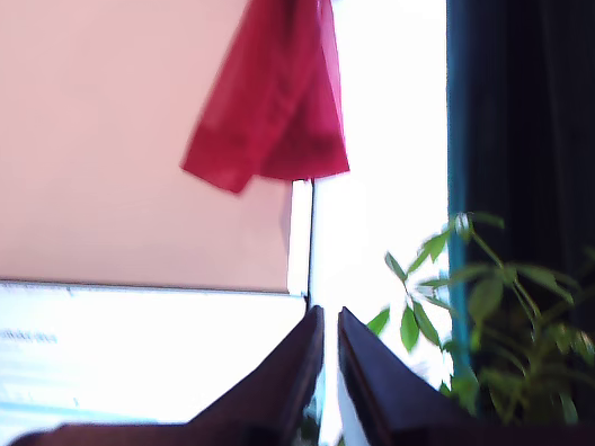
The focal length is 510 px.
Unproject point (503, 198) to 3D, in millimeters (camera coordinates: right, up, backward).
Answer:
(224, 26, -549)

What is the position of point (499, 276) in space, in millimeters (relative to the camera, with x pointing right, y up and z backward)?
(195, -52, -490)

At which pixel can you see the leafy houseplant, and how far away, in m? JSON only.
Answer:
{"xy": [494, 311], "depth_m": 0.545}

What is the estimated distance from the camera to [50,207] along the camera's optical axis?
70.8 centimetres

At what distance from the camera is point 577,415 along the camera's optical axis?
49.6cm

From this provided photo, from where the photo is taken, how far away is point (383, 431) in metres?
0.08

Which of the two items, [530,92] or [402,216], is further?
[402,216]

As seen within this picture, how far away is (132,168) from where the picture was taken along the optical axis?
70.3 cm

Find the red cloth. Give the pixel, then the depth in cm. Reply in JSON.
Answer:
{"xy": [275, 87], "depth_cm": 54.7}

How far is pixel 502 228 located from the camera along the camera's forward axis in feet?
1.77

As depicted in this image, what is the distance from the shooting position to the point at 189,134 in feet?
2.30

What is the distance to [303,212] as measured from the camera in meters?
0.67

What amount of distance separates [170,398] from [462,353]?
0.32m

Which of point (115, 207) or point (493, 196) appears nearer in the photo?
point (493, 196)

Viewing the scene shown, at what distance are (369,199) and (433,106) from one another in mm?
149

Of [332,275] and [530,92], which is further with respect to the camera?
[332,275]

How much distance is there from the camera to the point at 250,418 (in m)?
0.08

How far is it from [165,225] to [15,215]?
205mm

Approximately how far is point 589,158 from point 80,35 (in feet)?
2.20
